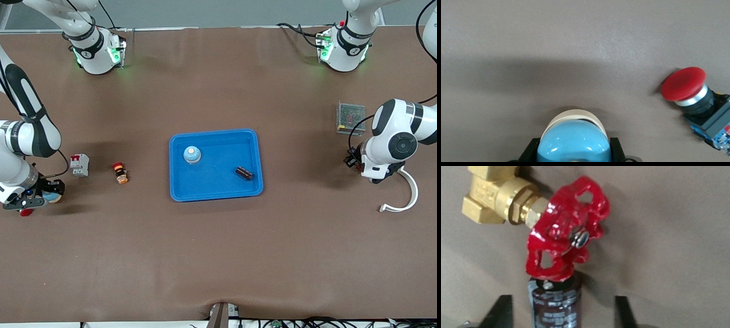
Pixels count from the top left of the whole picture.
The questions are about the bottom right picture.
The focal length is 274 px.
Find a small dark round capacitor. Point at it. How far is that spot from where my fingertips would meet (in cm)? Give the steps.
Where the fingertips would meet: pixel (562, 318), depth ~ 16.4 cm
Small dark round capacitor: pixel (557, 325), depth ~ 14.6 cm
Ahead = object depth - fingertip depth = 14.6 - 16.4 = -1.8 cm
Right of the fingertips ~ -0.2 cm
Down from the fingertips ~ -0.3 cm
Distance = sqrt(ahead**2 + right**2 + down**2) = sqrt((-1.8)**2 + (-0.2)**2 + (-0.3)**2) = 1.8 cm
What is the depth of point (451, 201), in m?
0.172
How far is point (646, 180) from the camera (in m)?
0.134
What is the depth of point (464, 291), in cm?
19.7
